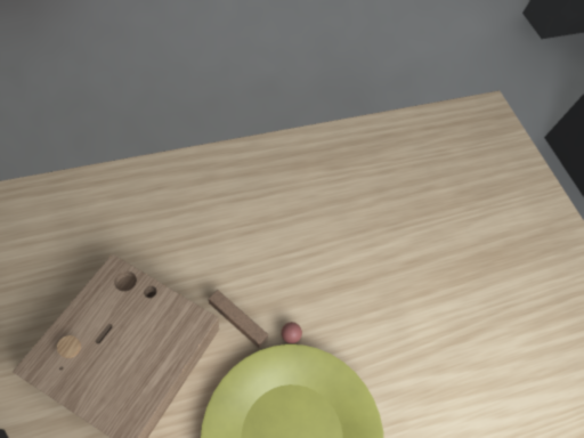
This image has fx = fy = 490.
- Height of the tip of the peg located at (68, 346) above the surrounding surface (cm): 0.7
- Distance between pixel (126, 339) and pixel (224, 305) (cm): 11.8
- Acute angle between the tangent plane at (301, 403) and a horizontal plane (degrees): 0
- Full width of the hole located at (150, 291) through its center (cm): 1.5
